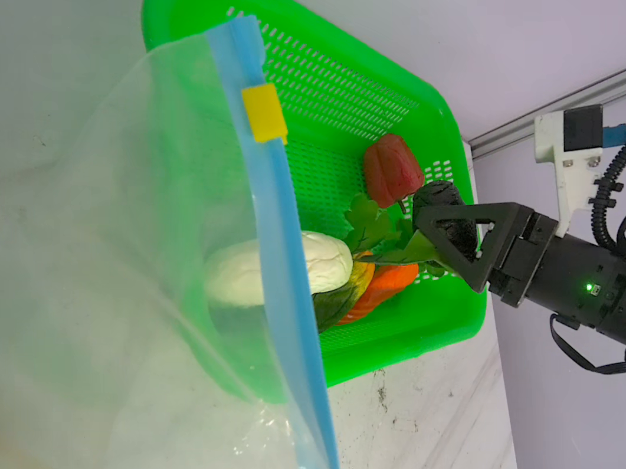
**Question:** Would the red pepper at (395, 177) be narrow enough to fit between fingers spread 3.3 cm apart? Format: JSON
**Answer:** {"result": false}

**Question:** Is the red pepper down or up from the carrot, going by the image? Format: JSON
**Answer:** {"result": "up"}

